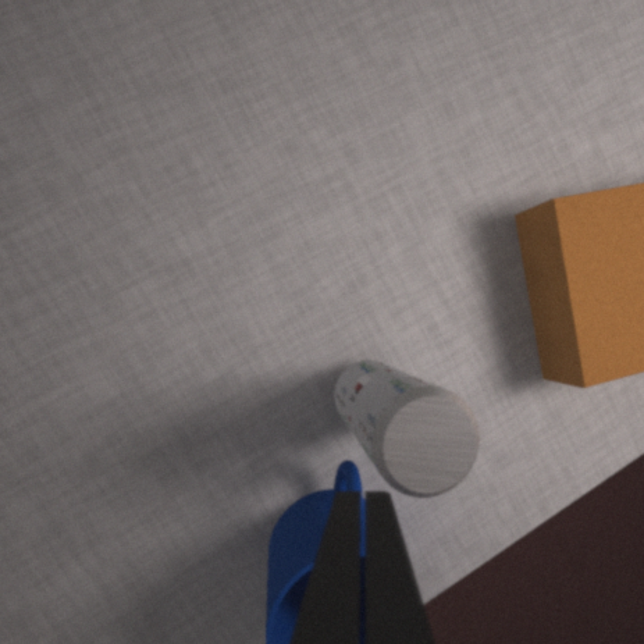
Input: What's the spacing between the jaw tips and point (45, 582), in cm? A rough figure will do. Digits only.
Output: 32
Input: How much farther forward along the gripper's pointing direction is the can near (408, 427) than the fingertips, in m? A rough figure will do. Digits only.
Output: 0.09
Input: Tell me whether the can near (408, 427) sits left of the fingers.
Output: No
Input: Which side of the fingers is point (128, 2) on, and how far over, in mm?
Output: 160 to the left
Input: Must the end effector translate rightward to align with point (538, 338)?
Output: Yes
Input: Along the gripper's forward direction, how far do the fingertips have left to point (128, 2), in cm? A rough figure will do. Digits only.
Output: 25
